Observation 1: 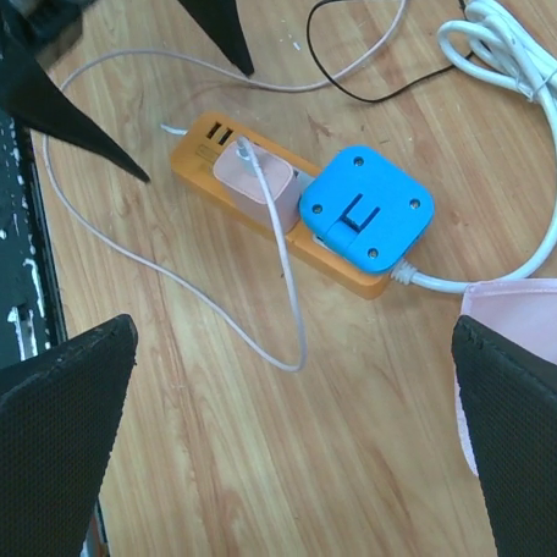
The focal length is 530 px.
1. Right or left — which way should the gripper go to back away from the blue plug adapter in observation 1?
left
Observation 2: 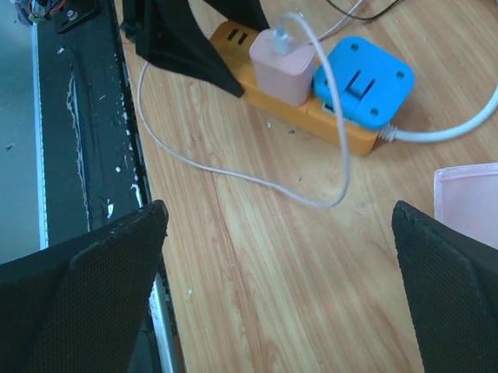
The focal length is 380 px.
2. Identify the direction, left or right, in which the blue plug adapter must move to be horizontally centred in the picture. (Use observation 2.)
left
